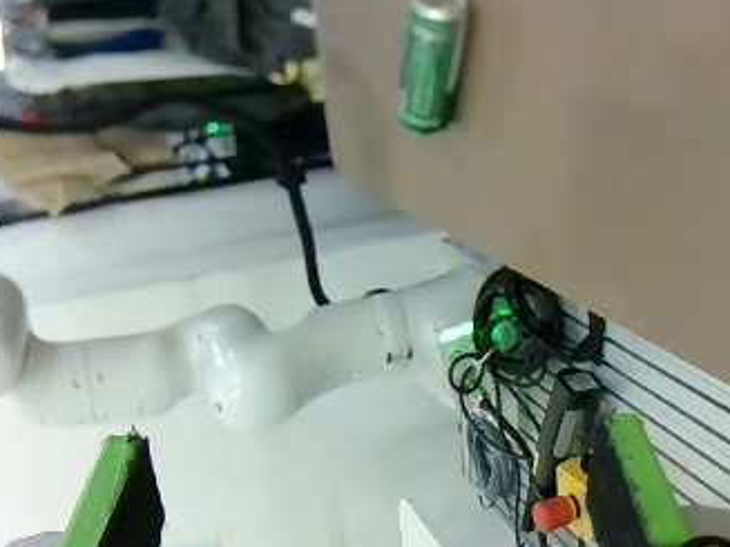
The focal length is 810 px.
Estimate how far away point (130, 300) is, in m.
1.753
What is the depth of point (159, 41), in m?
1.695
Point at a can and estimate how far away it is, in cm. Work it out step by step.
Position in the image: (440, 12)
Edges: (404, 55), (461, 62)
Apparent span = sqrt((461 - 404)**2 + (62 - 55)**2) = 57 px
Physical span ~ 5.1 cm
Distance from the camera = focal length * physical span / apparent span = 810 * 5.1 / 57 = 72.5 cm
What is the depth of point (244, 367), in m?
0.899
